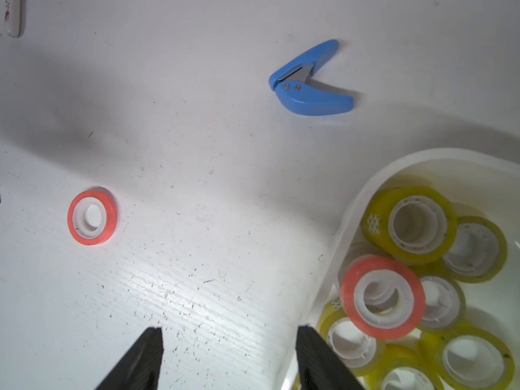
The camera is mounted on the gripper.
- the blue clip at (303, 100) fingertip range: 16.9 cm.
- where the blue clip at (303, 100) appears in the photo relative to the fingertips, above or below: Above.
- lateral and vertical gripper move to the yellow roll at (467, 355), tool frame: 18.7 cm right, 9.1 cm down.
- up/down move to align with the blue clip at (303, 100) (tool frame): 7.5 cm up.
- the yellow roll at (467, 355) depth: 18.1 cm.
